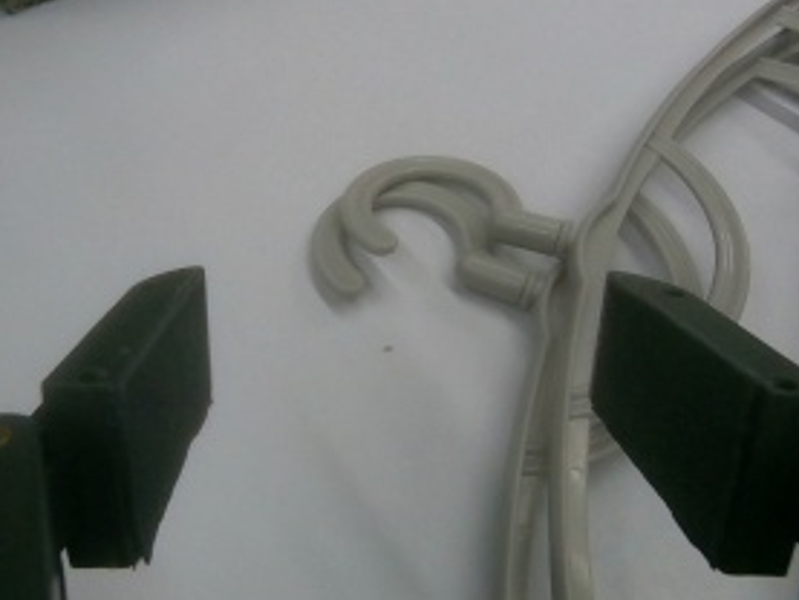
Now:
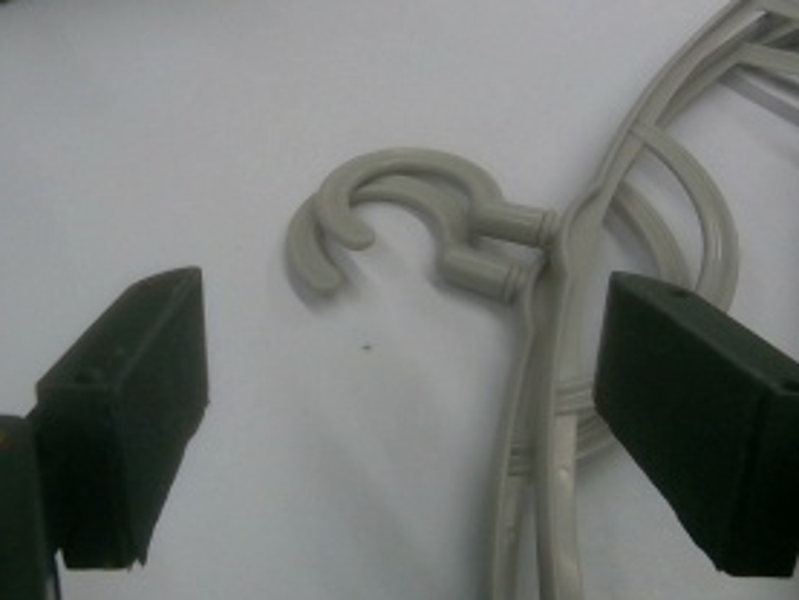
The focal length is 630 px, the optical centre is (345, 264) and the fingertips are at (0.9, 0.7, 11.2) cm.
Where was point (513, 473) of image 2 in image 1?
[527, 473]
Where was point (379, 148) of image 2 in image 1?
[402, 155]
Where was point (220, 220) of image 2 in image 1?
[245, 222]
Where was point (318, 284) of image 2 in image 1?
[342, 286]
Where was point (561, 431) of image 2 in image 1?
[574, 433]
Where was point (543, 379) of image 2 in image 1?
[558, 383]
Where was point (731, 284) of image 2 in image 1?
[741, 295]
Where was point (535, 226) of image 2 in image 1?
[552, 235]
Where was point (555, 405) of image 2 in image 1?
[569, 408]
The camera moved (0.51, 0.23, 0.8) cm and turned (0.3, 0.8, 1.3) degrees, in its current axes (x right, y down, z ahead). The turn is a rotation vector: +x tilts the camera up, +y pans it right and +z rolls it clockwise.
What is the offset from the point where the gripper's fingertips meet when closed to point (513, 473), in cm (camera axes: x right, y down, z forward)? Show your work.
Same point in image 1: (527, 473)
Lens distortion: small
Without the rotation = (527, 473) rotated by (-0.3, -0.8, -1.3) degrees = (523, 472)
Shift in x = 523 - 513 = 10 px
Pixels from centre = 523 - 345 = 178 px
Depth = (focal length × move right - pixels from centre × move ahead) / shift = (630 × 0.51 - 178 × 0.8) / 10 = (321.3 - 142.4) / 10 = 178.9 / 10 = 17.9 cm
Right of the camera = (x - centre x) × depth / focal length = (513 - 345) × 17.9 / 630 = 4.8 cm
Down from the camera = (y - centre y) × depth / focal length = (473 - 264) × 17.9 / 630 = 5.9 cm
Offset = (right, down, depth) - fingertips = (4.8, 5.9, 17.9) - (0.9, 0.7, 11.2) = (3.9, 5.2, 6.7) cm
Is that point where the fingertips would close? no
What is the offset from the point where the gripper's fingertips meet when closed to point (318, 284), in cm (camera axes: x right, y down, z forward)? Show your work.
Same point in image 1: (342, 286)
Lens distortion: small
Without the rotation = (342, 286) rotated by (-0.3, -0.8, -1.3) degrees = (334, 289)
Shift in x = 334 - 318 = 16 px
Pixels from centre = 334 - 345 = -11 px
Depth = (focal length × move right - pixels from centre × move ahead) / shift = (630 × 0.51 - (-11) × 0.8) / 16 = (321.3 - (-8.8)) / 16 = 330.1 / 16 = 20.6 cm
Right of the camera = (x - centre x) × depth / focal length = (318 - 345) × 20.6 / 630 = -0.9 cm
Down from the camera = (y - centre y) × depth / focal length = (284 - 264) × 20.6 / 630 = 0.7 cm
Offset = (right, down, depth) - fingertips = (-0.9, 0.7, 20.6) - (0.9, 0.7, 11.2) = (-1.8, 0.0, 9.4) cm
Is that point where the fingertips would close? no
